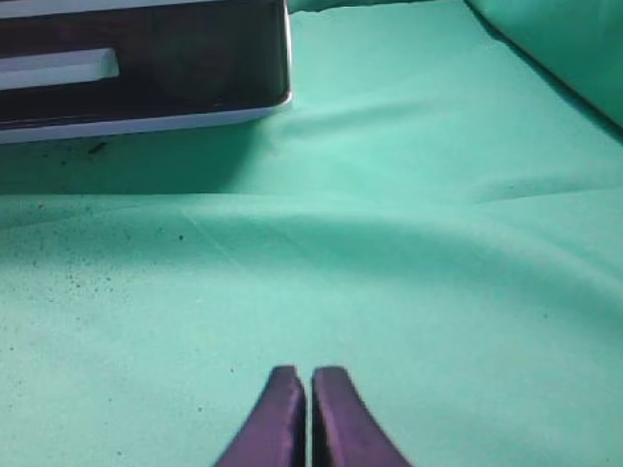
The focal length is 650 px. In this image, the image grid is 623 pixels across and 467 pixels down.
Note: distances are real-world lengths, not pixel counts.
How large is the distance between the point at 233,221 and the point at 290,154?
0.059 meters

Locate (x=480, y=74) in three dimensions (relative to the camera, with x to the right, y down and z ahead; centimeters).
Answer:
(9.9, -9.3, 37.8)

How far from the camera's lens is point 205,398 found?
0.226m

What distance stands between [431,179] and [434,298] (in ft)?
0.252

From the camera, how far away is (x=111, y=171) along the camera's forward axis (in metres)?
0.336

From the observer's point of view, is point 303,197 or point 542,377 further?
point 303,197

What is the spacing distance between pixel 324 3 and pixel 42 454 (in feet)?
1.202

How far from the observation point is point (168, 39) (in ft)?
1.048

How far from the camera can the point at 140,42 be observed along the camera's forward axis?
0.320 m

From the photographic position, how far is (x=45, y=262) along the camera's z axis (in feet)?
0.940

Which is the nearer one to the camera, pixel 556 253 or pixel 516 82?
pixel 556 253

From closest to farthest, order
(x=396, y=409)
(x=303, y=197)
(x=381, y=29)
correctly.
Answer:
1. (x=396, y=409)
2. (x=303, y=197)
3. (x=381, y=29)

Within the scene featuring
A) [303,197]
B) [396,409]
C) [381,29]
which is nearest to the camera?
[396,409]

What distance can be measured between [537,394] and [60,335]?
0.579 feet

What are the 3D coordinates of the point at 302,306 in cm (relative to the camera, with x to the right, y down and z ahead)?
(-0.4, 2.8, 25.4)

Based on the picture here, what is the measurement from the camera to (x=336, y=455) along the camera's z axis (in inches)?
3.39

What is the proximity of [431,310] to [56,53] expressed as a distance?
0.222 meters

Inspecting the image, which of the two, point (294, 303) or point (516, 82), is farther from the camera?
point (516, 82)

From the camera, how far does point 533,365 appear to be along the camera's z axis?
0.224 m

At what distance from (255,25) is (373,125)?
81mm

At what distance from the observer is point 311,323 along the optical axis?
24.7 centimetres

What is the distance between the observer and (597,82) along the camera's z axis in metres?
0.331

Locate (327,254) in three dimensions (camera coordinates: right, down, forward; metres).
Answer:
(0.007, 0.009, 0.274)
